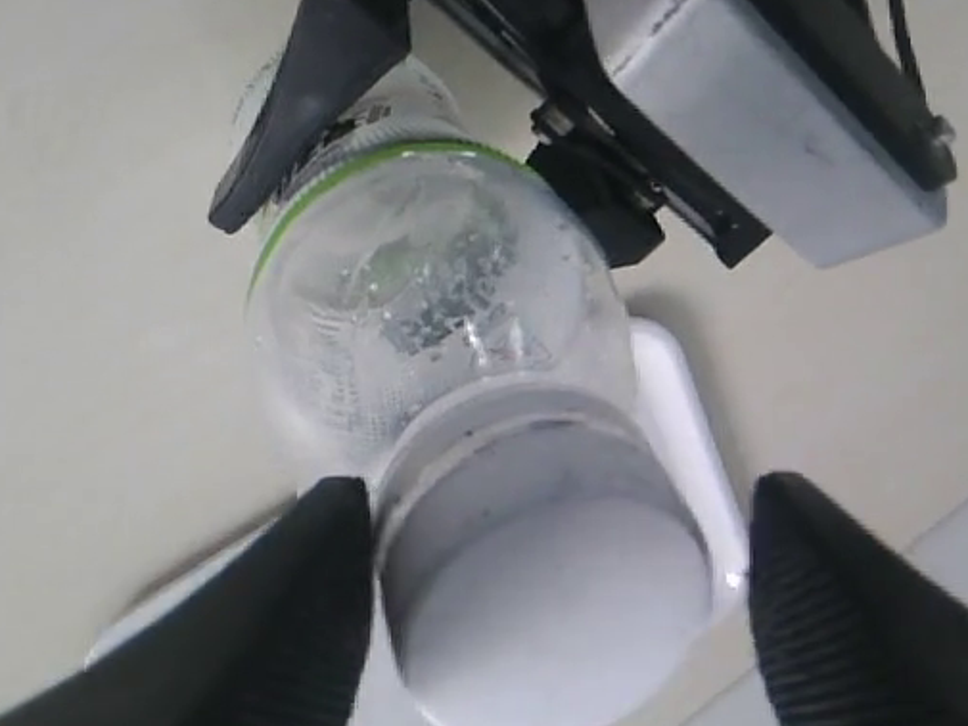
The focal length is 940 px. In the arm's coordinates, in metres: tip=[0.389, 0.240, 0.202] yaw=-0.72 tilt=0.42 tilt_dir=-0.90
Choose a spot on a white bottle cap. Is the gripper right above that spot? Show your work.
White bottle cap: pixel (537, 619)
Where the gripper would land: (568, 546)
Offset right in the image ≈ -0.007 m
Offset up in the image ≈ -0.002 m
Image right, in the arm's axes = (cos(yaw), sin(yaw)) = (cos(-0.72), sin(-0.72)) = (0.752, -0.659)
Image up, in the arm's axes = (-sin(yaw), cos(yaw)) = (0.659, 0.752)
Move = offset right × image right + offset up × image up = -0.007 × (0.752, -0.659) + (-0.002) × (0.659, 0.752) = (-0.007, 0.003) m
Target = tip + move = (0.389, 0.240) + (-0.007, 0.003) = (0.382, 0.243) m
Distance to move = √((-0.007)² + 0.003²) = 0.008 m
Lined up (within 0.02 m)? 0.008 < 0.02, so yes
